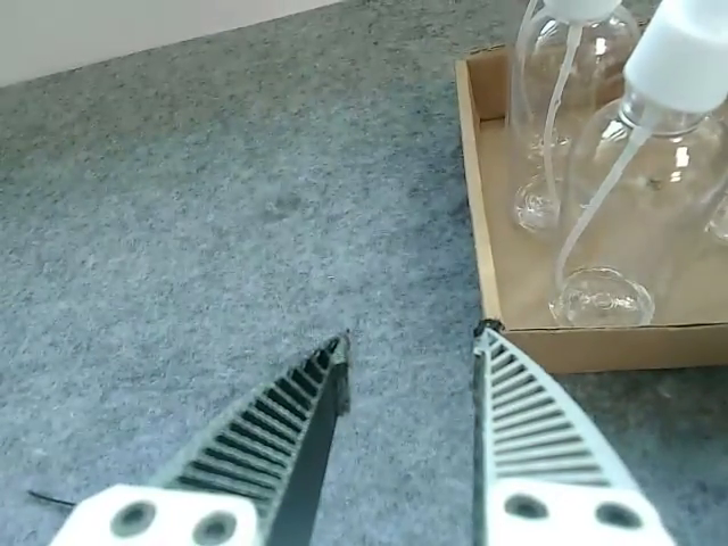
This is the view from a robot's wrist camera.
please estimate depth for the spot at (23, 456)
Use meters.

0.23m

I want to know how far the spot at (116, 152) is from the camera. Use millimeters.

349mm

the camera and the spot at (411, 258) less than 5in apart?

No

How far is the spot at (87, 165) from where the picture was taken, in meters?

0.35m

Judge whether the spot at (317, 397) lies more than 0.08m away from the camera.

Yes

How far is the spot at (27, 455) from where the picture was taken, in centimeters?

23cm

